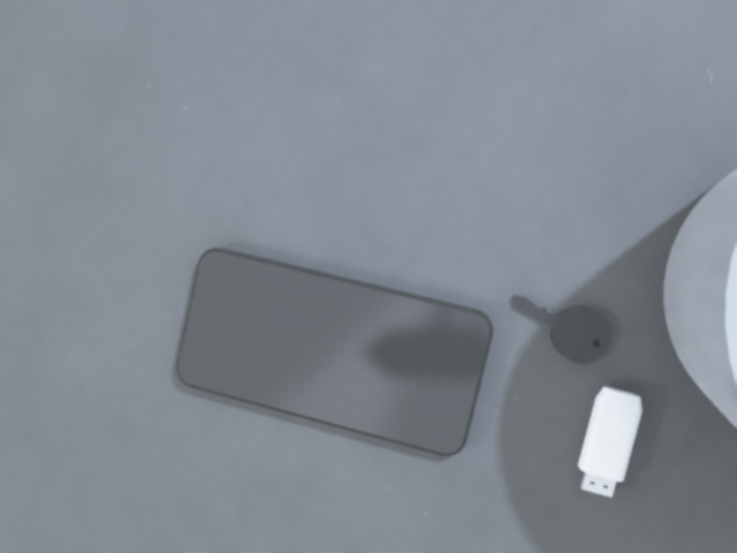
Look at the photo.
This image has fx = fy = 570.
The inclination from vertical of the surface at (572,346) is 90°.
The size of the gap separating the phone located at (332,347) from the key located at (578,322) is 1.4 cm.
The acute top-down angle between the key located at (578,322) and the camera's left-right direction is 30°.
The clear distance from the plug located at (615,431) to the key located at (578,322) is 1.3 cm.
